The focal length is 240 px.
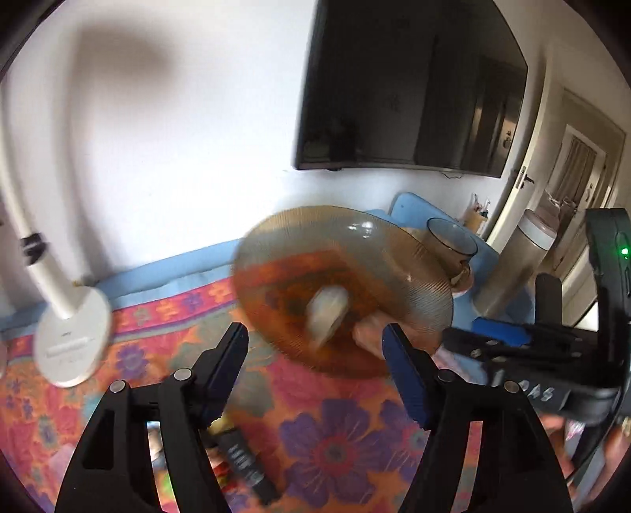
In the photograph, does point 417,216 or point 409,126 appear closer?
point 409,126

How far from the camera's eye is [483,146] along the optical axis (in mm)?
499

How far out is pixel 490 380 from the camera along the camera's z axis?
0.281 ft

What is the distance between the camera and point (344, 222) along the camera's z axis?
1.241ft

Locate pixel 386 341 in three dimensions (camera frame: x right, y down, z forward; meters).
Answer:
(0.035, 0.037, 0.109)

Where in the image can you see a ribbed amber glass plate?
(343, 253)

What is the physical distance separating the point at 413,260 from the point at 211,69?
0.391 metres

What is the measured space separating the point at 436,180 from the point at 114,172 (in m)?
0.789

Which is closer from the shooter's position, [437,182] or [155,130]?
[155,130]

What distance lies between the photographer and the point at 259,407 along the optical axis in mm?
206

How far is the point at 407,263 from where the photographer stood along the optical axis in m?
0.350

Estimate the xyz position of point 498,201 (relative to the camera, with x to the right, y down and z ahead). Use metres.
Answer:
(1.307, -0.436, 1.292)

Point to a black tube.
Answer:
(249, 470)

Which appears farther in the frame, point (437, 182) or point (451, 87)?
point (437, 182)

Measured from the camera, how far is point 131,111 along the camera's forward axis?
7.48 inches

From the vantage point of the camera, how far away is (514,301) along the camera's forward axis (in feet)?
1.138

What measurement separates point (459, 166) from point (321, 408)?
59.0 centimetres

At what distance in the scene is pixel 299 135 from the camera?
0.835ft

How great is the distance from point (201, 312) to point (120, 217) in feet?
0.615

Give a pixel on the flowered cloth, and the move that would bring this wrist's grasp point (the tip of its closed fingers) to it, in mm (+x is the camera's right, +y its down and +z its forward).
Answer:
(335, 442), offset (23, 138, 57)
